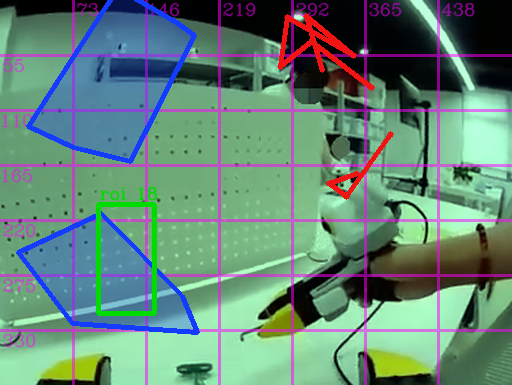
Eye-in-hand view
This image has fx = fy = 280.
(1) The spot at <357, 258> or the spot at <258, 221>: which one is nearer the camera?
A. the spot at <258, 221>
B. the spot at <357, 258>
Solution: B
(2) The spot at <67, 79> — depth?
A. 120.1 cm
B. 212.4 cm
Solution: B
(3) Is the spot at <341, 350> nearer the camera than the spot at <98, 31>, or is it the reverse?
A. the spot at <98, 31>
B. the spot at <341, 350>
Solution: B
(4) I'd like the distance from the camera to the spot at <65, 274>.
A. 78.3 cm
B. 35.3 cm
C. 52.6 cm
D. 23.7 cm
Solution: B
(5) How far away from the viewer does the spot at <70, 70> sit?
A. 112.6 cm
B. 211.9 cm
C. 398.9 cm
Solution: B
